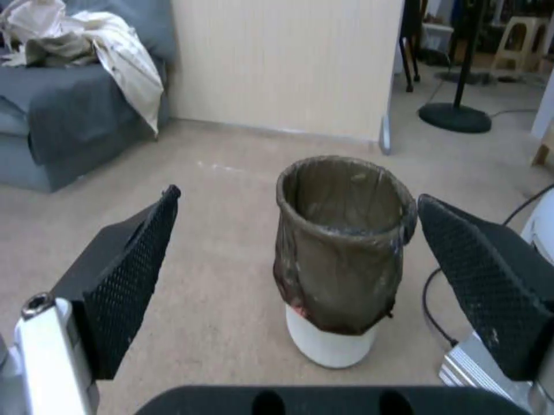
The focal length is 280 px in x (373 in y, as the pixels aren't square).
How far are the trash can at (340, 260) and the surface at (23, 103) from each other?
Straight line: 42.2 in.

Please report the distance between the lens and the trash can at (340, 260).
17.9 in from the camera.

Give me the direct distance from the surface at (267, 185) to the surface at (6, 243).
The distance is about 32.4 in.

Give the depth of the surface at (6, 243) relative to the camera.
The depth is 31.6 in.

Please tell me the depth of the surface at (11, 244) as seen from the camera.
Roughly 31.6 in from the viewpoint.

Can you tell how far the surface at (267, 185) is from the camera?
44.3 in.

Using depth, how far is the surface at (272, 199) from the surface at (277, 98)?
Best guess: 25.5 in.

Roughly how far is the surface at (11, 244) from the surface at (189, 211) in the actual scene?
I'd say 19.7 in.

